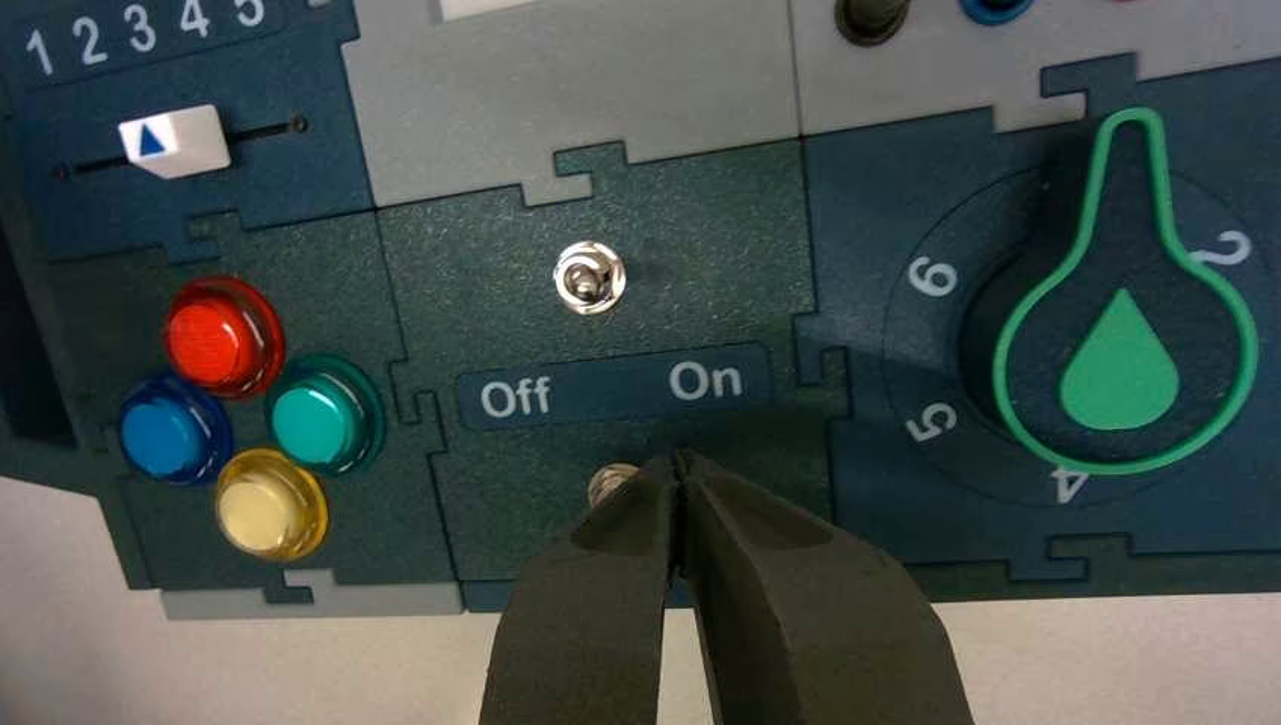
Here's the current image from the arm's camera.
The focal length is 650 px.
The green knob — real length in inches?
2.1 in
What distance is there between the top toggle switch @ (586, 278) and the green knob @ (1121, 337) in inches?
4.1 in
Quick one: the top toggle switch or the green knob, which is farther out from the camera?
the top toggle switch
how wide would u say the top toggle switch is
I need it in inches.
0.7 in
